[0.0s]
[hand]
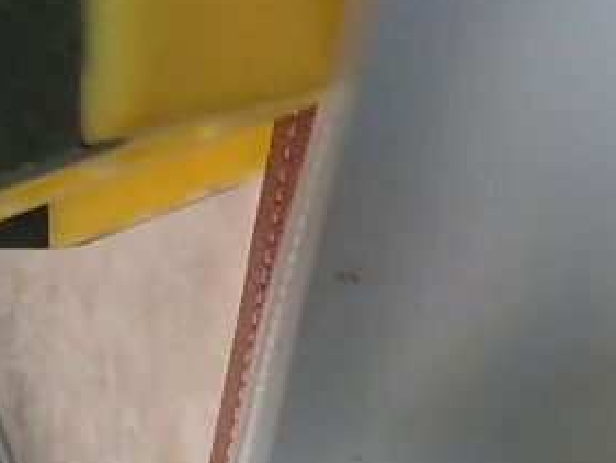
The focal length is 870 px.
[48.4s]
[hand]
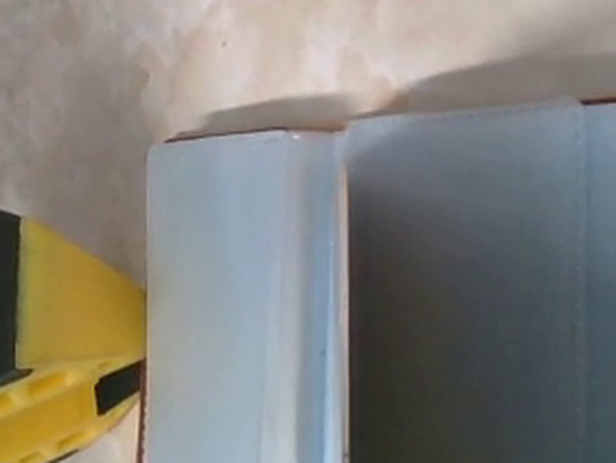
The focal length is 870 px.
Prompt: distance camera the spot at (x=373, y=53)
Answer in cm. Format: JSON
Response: {"answer_cm": 15.4}

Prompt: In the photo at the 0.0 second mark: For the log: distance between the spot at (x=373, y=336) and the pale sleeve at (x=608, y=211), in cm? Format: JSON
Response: {"answer_cm": 3.0}

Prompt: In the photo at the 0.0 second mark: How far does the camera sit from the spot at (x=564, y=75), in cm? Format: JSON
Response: {"answer_cm": 8.9}

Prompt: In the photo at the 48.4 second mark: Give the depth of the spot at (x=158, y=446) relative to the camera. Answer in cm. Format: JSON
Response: {"answer_cm": 19.3}

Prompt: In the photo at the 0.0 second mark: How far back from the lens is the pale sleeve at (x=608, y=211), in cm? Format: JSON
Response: {"answer_cm": 8.6}

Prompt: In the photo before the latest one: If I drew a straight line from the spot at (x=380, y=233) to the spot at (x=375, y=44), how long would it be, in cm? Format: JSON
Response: {"answer_cm": 2.2}

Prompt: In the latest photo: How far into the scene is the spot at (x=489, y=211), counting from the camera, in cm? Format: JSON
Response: {"answer_cm": 12.2}

